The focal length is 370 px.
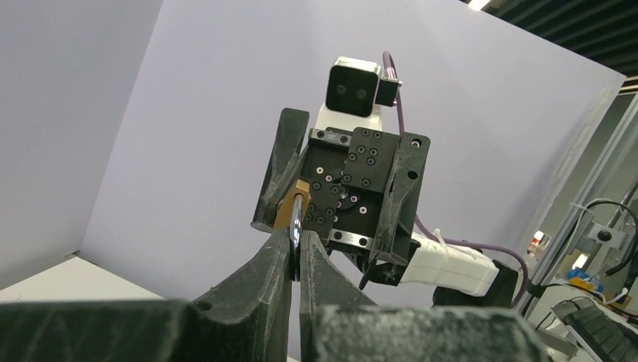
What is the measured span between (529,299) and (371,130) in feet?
2.396

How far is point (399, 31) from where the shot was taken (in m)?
0.853

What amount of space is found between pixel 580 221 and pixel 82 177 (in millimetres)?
1093

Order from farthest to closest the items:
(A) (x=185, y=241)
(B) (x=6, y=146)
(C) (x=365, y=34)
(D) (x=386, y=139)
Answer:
(A) (x=185, y=241)
(C) (x=365, y=34)
(B) (x=6, y=146)
(D) (x=386, y=139)

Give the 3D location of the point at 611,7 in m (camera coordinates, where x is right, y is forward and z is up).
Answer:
(2.032, 2.630, 1.206)

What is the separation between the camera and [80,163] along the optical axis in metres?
0.805

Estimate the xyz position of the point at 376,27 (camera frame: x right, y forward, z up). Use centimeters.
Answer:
(13.0, 85.1, 34.8)

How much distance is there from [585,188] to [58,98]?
106.1 centimetres

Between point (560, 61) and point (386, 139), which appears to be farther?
point (560, 61)

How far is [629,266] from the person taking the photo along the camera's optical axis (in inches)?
25.53

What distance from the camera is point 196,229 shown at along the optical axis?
0.905 m

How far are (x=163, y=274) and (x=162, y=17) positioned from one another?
622 millimetres

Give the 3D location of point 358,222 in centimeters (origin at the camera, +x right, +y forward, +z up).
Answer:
(3.2, 29.6, -3.3)

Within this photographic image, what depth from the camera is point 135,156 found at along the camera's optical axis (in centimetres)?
89.5

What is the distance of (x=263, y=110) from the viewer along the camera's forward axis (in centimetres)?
86.7

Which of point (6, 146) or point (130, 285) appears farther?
point (130, 285)

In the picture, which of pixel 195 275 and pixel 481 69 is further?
pixel 195 275

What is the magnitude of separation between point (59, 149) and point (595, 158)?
46.88 inches

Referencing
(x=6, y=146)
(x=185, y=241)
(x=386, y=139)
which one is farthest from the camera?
(x=185, y=241)

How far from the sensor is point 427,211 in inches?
35.35

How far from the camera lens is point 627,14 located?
100.50 inches

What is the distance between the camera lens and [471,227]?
901mm

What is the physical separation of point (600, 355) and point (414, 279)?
0.494 m
